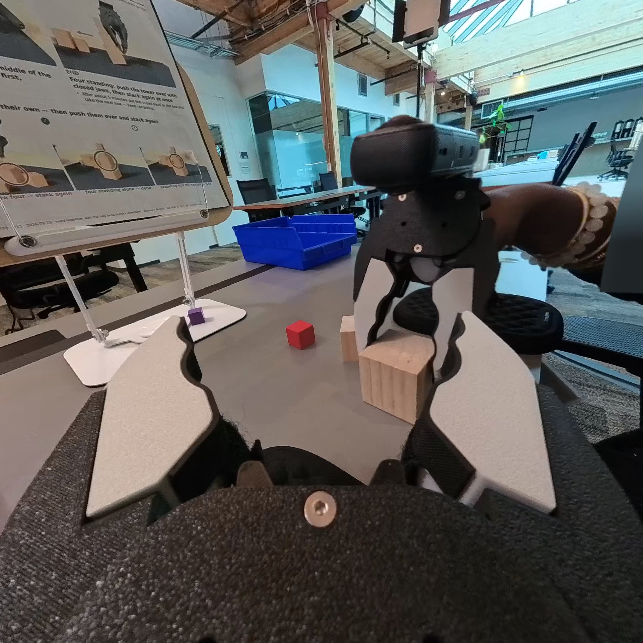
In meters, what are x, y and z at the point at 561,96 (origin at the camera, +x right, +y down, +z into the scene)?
(4.416, -4.139, 4.965)

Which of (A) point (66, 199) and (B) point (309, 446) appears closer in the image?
(B) point (309, 446)

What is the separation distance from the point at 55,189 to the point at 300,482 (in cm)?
38.0

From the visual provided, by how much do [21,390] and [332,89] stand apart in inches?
205.90

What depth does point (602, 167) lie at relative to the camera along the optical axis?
475.3cm

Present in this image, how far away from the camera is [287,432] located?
8.79 inches

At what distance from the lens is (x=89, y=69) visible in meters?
0.31

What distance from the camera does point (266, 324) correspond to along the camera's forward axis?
1.349 ft

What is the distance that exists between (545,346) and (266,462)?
289 millimetres

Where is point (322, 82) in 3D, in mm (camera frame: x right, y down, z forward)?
(18, -3586, 4043)

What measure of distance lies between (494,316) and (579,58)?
24.903 feet

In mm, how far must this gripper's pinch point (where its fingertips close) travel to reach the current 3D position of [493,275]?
119

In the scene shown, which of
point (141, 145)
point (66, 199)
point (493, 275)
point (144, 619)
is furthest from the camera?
point (141, 145)

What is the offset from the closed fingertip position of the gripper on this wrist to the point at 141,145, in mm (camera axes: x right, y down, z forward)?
(-232, -218, 204)

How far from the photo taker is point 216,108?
4.68 m

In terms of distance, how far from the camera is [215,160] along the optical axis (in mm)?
424

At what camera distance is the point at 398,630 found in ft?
0.12

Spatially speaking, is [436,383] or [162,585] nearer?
[162,585]

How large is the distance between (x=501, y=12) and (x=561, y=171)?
237.06 inches

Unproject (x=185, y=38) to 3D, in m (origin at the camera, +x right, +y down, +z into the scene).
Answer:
(-1.933, -4.016, 3.822)

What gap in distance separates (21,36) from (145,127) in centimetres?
11.4

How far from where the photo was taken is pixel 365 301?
230mm

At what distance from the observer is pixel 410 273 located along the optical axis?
23.6cm

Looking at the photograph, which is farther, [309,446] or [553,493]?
[309,446]

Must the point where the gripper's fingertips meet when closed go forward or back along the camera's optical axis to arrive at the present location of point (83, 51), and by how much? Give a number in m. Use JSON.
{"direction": "forward", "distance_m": 0.163}

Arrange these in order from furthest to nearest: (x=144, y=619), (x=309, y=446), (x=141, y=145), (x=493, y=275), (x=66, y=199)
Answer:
(x=141, y=145) > (x=66, y=199) > (x=309, y=446) > (x=493, y=275) > (x=144, y=619)

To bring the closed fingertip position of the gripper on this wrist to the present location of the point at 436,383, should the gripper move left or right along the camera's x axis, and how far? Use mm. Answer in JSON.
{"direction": "right", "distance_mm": 90}
